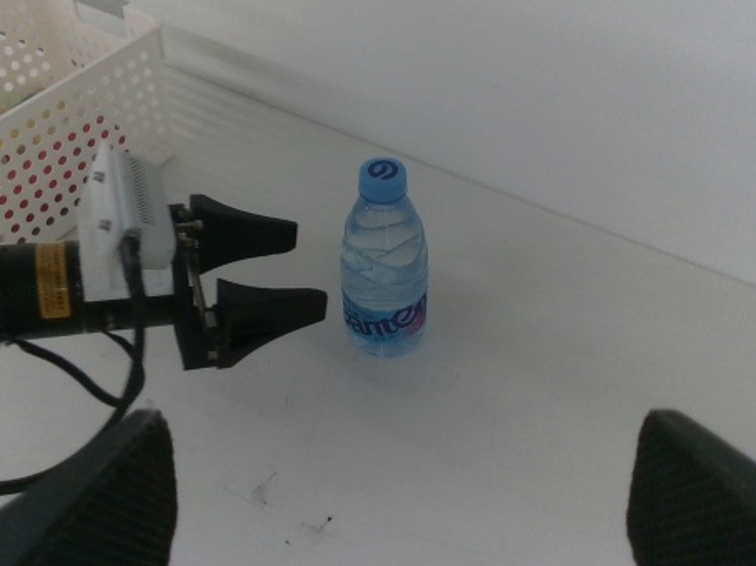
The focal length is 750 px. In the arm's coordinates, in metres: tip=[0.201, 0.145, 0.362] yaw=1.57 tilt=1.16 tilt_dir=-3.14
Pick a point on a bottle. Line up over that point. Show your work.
Bottle: at (385, 258)
Spot straight below the gripper: below the picture
Gap right in the picture: about 0.004 m
Gap up in the picture: about 0.309 m
Picture right, in the arm's axes = (cos(yaw), sin(yaw)) = (cos(1.57), sin(1.57)) = (0.001, 1.000)
Picture up, in the arm's axes = (-sin(yaw), cos(yaw)) = (-1.000, 0.001)
Move = gap right * picture right + gap up * picture up = 0.004 * (0.001, 1.000) + 0.309 * (-1.000, 0.001) = (-0.309, 0.004) m
New position = tip + move = (0.201, 0.145) + (-0.309, 0.004) = (-0.108, 0.149) m
Length of the move = sqrt((-0.309)^2 + 0.004^2) = 0.309 m
Already lined up (within 0.02 m)? 0.309 >= 0.02, so no
